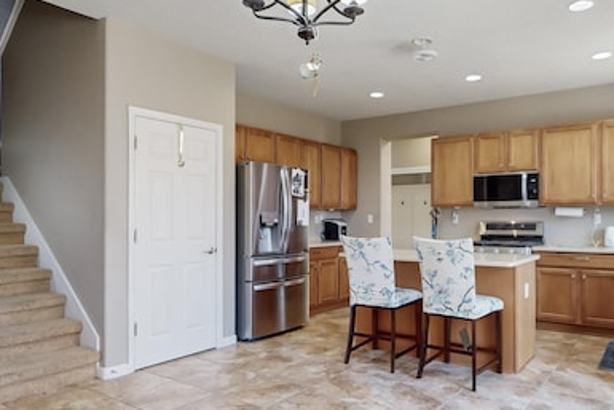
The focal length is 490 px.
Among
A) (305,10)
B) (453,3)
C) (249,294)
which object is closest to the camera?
(305,10)

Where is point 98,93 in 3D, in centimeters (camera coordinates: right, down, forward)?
(-154, -83, 386)

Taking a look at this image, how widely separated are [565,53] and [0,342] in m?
4.97

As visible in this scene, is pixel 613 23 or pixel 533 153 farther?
pixel 533 153

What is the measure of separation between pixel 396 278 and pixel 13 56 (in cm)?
420

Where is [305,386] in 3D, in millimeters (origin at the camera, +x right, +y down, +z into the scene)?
(-2, 1271, 3415)

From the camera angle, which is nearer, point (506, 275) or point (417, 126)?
point (506, 275)

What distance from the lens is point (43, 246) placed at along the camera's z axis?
4.48 meters

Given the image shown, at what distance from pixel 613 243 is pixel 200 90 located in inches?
173

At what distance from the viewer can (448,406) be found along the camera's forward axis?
2.98 meters

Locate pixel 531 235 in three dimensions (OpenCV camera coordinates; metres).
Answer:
(2.60, 0.35, 5.44)

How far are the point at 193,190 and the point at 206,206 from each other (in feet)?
0.63

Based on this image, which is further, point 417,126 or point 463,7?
point 417,126

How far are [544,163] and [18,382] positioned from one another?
5.11m

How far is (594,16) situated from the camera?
11.1ft

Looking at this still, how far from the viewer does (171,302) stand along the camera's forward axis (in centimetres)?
421

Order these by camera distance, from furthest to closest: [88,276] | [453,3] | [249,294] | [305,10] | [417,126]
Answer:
[417,126] → [249,294] → [88,276] → [453,3] → [305,10]

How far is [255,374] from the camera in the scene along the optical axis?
3756 mm

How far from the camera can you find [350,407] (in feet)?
9.87

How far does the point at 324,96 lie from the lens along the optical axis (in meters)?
5.86

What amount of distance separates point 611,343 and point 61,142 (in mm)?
5148

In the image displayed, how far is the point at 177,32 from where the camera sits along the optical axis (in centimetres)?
403

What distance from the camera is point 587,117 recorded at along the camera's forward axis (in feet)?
16.9
